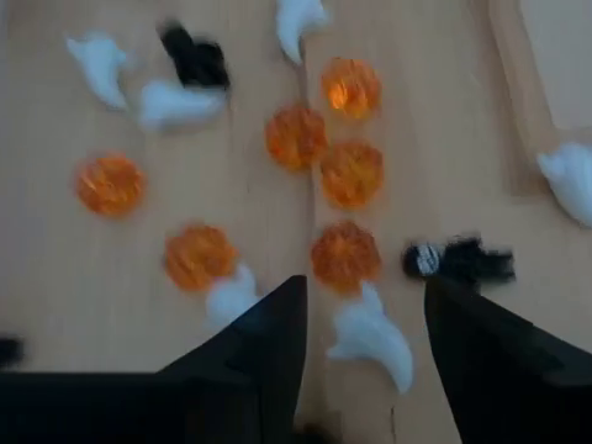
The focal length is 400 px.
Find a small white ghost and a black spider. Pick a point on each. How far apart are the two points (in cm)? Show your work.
Small white ghost: pixel (370, 338), depth ~ 12.4 cm
Black spider: pixel (195, 53), depth ~ 15.9 cm
Offset across the image ~ 12.3 cm
Depth offset = 15.9 - 12.4 = 3.5 cm
Straight-line distance = sqrt(offset across the image**2 + depth offset**2) = sqrt(12.3**2 + 3.5**2) = 12.8 cm
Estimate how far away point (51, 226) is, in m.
0.149
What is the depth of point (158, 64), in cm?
17.0
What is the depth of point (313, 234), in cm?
14.4
